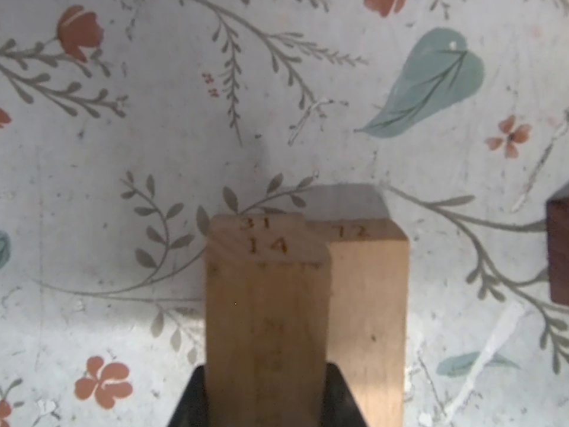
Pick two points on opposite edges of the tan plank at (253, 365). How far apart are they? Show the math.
Actual size ~ 2.4 cm
Edges: (205, 365), (325, 365)
Size in pixels = 325 - 205 = 120 px
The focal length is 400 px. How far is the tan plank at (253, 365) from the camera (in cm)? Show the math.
Depth = focal length * actual size / size in pixels = 400 * 2.4 / 120 = 8.0 cm
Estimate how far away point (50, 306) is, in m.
0.115
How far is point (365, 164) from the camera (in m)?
0.108
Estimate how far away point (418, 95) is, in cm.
10.5
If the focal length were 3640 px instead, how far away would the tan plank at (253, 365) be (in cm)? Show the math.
Depth = focal length * actual size / size in pixels = 3640 * 2.4 / 120 = 72.8 cm
